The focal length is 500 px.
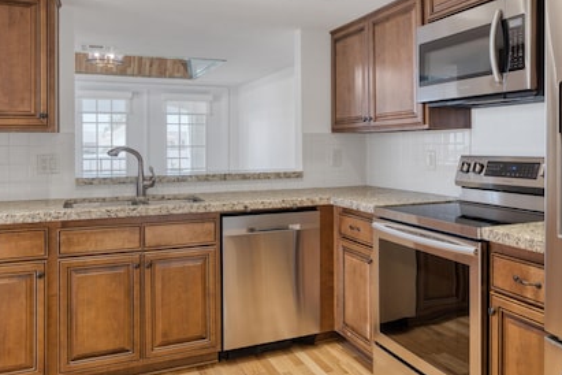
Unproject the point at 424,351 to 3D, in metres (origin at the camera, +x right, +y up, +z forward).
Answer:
(0.62, -0.70, 2.16)

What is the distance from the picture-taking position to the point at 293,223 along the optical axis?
9.53 ft

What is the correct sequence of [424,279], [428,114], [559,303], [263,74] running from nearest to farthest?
[559,303] → [424,279] → [428,114] → [263,74]

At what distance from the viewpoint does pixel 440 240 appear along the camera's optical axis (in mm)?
1987

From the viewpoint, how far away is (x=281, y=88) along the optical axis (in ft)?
19.6

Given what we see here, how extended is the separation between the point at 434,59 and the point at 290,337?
5.77ft

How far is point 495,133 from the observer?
8.20 feet

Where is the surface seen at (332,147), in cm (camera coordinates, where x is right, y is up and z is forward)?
(39, 30, 364)

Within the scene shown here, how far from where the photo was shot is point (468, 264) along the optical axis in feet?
6.09

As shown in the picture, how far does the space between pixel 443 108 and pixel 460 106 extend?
86 mm

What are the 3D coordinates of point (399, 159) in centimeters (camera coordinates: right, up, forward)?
(81, 19, 334)

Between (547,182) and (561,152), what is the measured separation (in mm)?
95

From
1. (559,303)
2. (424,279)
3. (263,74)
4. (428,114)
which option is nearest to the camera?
(559,303)

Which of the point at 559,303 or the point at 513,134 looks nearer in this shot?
the point at 559,303

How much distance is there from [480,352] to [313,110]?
2148mm

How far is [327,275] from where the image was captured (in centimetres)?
302

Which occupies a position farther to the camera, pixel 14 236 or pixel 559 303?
pixel 14 236

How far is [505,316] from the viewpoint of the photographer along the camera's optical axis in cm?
174

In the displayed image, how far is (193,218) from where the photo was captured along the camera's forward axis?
8.99 feet

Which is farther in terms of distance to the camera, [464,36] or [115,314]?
[115,314]

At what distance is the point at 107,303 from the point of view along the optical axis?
263cm

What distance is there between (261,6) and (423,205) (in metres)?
1.52

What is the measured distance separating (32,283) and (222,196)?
112 cm
